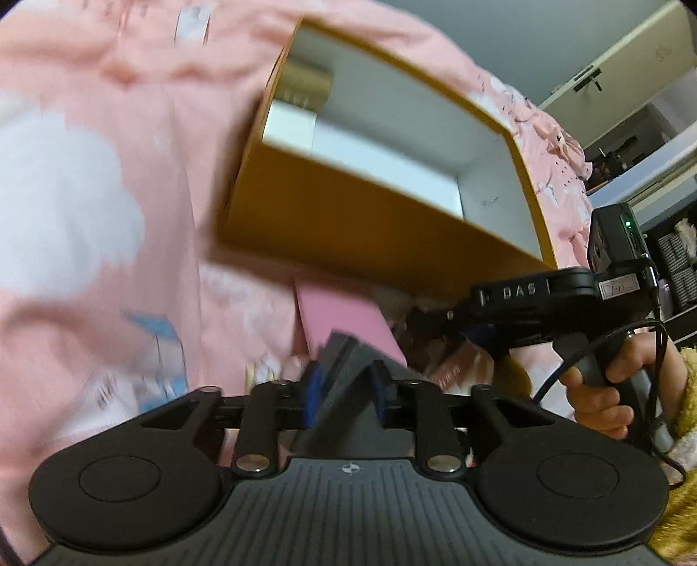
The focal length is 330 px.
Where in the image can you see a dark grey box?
(349, 375)

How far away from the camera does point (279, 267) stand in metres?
0.253

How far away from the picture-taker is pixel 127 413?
10.0 centimetres

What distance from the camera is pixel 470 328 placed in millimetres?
219

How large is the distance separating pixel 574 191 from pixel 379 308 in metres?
0.979

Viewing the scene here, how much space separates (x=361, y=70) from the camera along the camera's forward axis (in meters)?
0.292

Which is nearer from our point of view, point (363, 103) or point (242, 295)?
point (242, 295)

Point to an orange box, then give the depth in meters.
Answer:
[349,227], 0.214 meters

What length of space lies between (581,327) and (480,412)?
16.3 cm

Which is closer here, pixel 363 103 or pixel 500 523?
pixel 500 523

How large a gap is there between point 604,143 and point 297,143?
15.859 feet

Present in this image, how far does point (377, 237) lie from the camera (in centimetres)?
22.6

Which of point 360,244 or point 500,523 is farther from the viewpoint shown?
point 360,244

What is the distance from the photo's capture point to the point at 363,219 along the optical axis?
0.676ft

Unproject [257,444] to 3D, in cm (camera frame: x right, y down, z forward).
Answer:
(-2.2, 3.6, 6.9)

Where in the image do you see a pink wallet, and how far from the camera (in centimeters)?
(344, 314), 24.7 centimeters

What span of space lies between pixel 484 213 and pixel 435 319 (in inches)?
8.79

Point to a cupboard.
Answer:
(632,87)

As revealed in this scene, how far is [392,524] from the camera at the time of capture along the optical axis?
0.140 feet

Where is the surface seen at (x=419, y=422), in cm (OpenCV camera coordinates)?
(1.8, 3.4, 7.8)

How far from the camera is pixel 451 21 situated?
1308mm
